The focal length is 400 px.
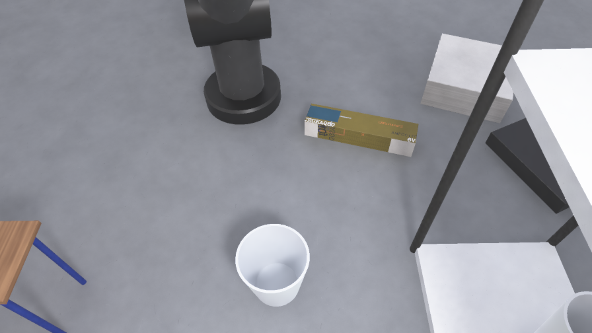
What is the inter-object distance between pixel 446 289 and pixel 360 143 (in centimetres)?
26.7

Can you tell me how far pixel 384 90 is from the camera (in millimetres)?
763

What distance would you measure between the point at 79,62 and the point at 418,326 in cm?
80.6

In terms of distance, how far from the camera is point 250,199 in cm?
62.0

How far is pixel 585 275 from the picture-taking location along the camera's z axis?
535mm

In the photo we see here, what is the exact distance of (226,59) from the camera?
63.6 centimetres

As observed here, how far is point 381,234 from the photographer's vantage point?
57.8cm

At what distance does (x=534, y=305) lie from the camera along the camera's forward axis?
497mm

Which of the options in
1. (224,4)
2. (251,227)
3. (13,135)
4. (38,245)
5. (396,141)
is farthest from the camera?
(13,135)

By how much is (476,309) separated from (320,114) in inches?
14.52

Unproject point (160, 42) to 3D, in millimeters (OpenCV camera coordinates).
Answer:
(-293, -269, 870)

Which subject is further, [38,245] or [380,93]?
[380,93]

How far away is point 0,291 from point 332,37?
72.2 cm

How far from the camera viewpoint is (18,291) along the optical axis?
0.540 meters

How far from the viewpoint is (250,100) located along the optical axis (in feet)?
2.310

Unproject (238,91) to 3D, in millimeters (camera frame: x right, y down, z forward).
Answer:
(-99, -129, 689)

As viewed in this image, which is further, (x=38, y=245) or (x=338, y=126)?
(x=338, y=126)

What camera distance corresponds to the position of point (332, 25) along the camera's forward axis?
894mm

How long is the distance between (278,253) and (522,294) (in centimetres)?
31.5

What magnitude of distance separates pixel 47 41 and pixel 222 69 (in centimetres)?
49.7

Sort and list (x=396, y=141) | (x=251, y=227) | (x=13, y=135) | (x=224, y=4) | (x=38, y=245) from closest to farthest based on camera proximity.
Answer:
(x=38, y=245) → (x=224, y=4) → (x=251, y=227) → (x=396, y=141) → (x=13, y=135)

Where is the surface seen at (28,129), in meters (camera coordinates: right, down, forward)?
(-0.482, -0.067, 0.722)
